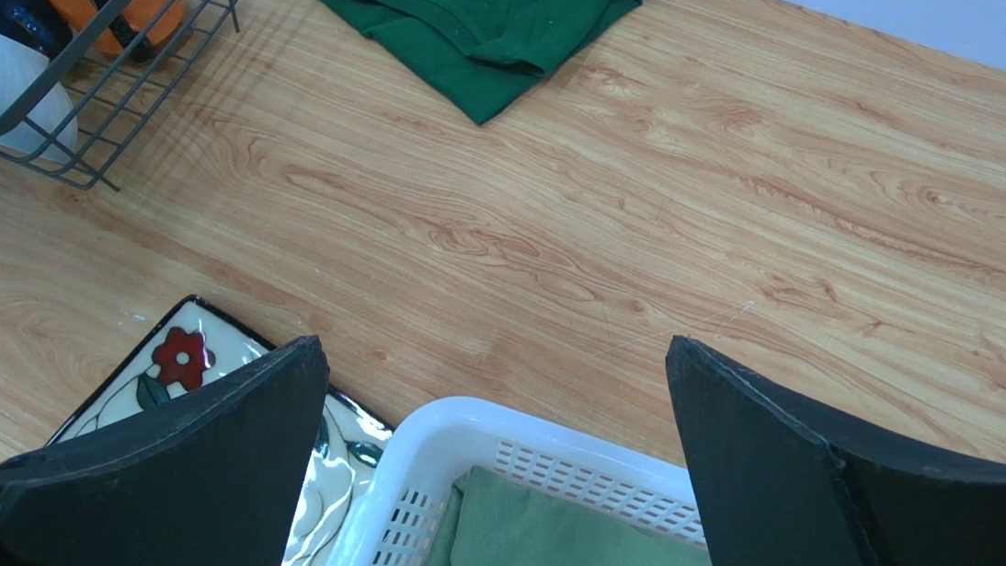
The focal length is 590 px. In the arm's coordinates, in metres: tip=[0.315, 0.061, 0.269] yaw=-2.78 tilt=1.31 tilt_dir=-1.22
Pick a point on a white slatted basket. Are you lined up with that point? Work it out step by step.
White slatted basket: at (459, 433)
Where the gripper would land, going straight down: (491, 456)
Error right in the image ≈ -0.016 m
Error up in the image ≈ 0.009 m
Image right, in the arm's axes = (cos(yaw), sin(yaw)) = (cos(-2.78), sin(-2.78)) = (-0.935, -0.354)
Image up, in the arm's axes = (-sin(yaw), cos(yaw)) = (0.354, -0.935)
Move = error right × image right + error up × image up = -0.016 × (-0.935, -0.354) + 0.009 × (0.354, -0.935) = (0.018, -0.003) m
Target = tip + move = (0.315, 0.061) + (0.018, -0.003) = (0.333, 0.058) m
Length of the move = √(0.018² + (-0.003)²) = 0.018 m
Lined up (within 0.02 m)? 0.018 < 0.02, so yes
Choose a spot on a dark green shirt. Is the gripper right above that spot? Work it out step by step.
Dark green shirt: at (484, 40)
Where the gripper would land, going straight down: (491, 456)
Error right in the image ≈ -0.008 m
Error up in the image ≈ 0.342 m
Image right, in the arm's axes = (cos(yaw), sin(yaw)) = (cos(-2.78), sin(-2.78)) = (-0.935, -0.354)
Image up, in the arm's axes = (-sin(yaw), cos(yaw)) = (0.354, -0.935)
Move = error right × image right + error up × image up = -0.008 × (-0.935, -0.354) + 0.342 × (0.354, -0.935) = (0.129, -0.317) m
Target = tip + move = (0.315, 0.061) + (0.129, -0.317) = (0.444, -0.256) m
Length of the move = √(0.129² + (-0.317)²) = 0.342 m
Lined up (within 0.02 m)? 0.342 ≥ 0.02, so no
